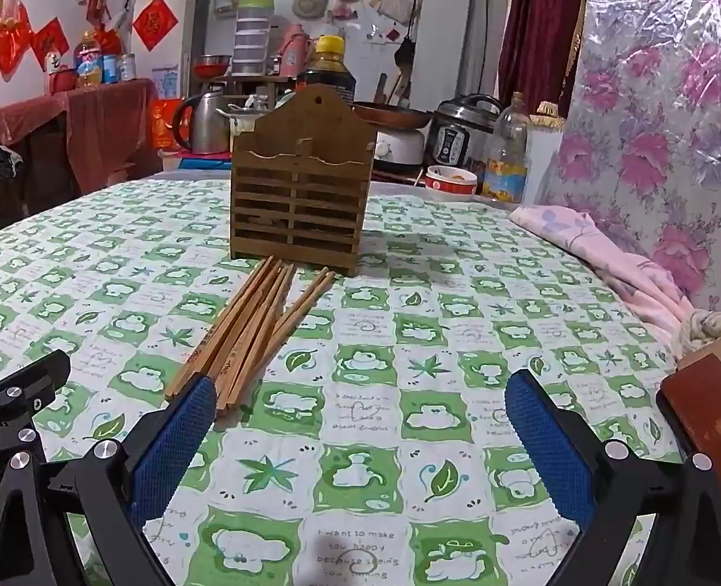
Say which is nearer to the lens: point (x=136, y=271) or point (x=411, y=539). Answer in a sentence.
It looks like point (x=411, y=539) is nearer.

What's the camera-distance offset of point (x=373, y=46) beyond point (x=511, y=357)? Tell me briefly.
Estimated 176 cm.

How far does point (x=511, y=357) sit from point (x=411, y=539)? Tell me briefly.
Straight line: 18 cm.

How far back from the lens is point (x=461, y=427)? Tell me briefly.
Around 20 cm.

